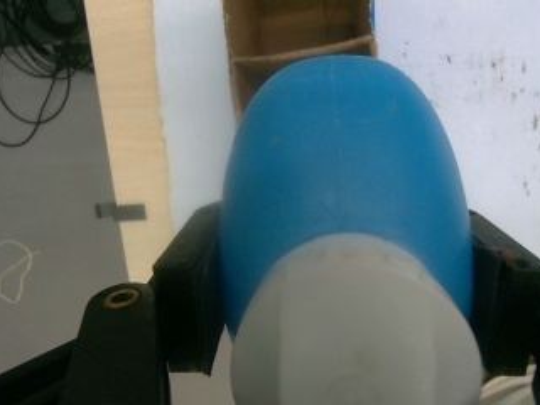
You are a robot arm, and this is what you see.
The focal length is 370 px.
Query: Tell me the distance from the camera to the spot at column 523, row 120.
1. 0.233m 2. 0.089m 3. 0.144m 4. 0.379m
Result: 4
Query: How far away from the viewer does the spot at column 517, row 351 sit?
1. 0.700m 2. 0.070m 3. 0.324m 4. 0.150m
Result: 2
Query: What depth would a depth sensor at the camera report for the spot at column 485, row 76?
1. 0.377m 2. 0.596m 3. 0.940m 4. 1.483m
Result: 1
